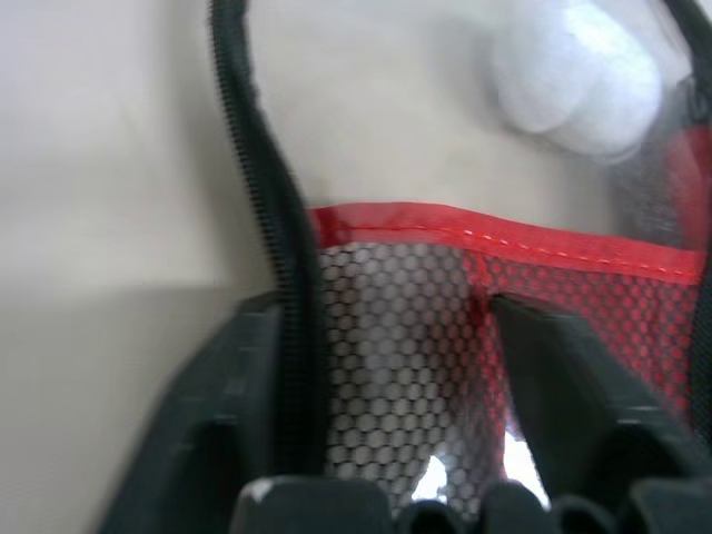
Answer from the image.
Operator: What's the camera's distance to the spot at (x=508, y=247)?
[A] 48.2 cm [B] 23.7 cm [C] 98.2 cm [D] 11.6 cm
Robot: [D] 11.6 cm
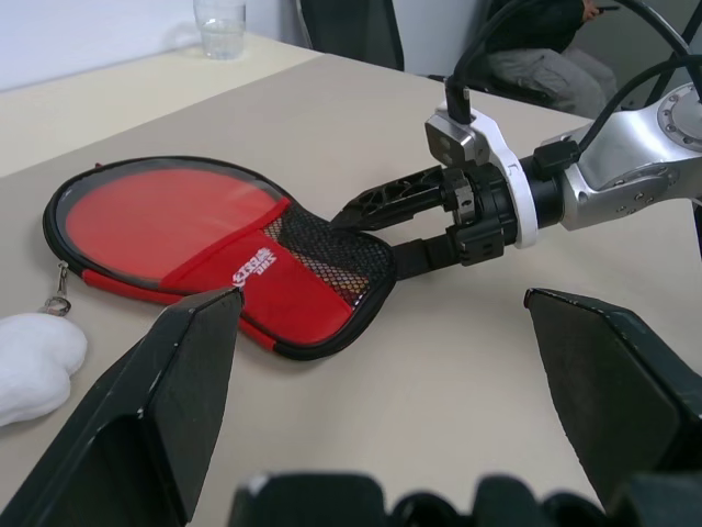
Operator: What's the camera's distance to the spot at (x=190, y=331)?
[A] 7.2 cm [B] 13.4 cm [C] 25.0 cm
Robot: [A] 7.2 cm
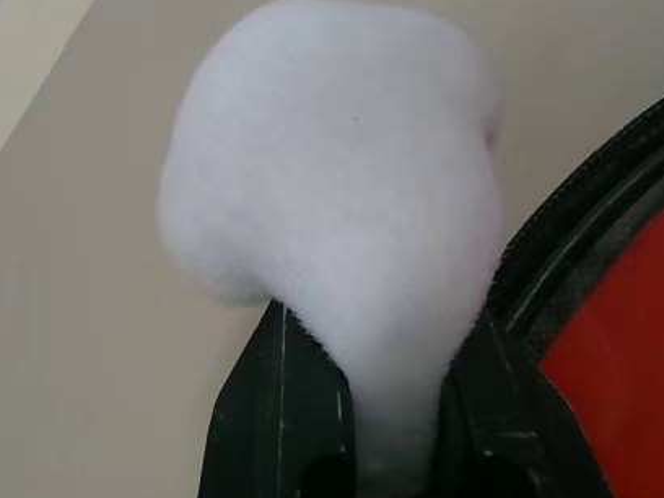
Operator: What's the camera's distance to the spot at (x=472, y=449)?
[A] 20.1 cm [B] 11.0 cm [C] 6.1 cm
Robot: [C] 6.1 cm
